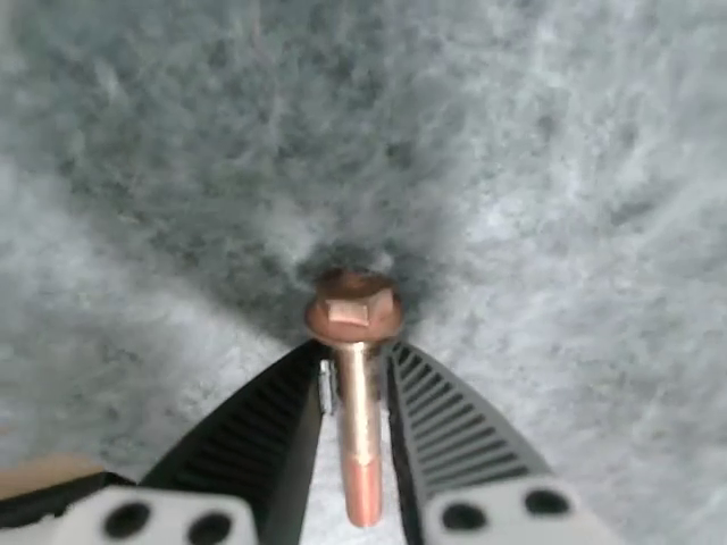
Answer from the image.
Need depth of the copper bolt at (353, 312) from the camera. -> Around 11.0cm.
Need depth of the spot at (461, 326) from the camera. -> Around 12.5cm.
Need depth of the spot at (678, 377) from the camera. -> Around 13.1cm.
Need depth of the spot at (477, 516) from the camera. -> Around 7.4cm.
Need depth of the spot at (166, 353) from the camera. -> Around 13.0cm.
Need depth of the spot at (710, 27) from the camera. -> Around 9.3cm.
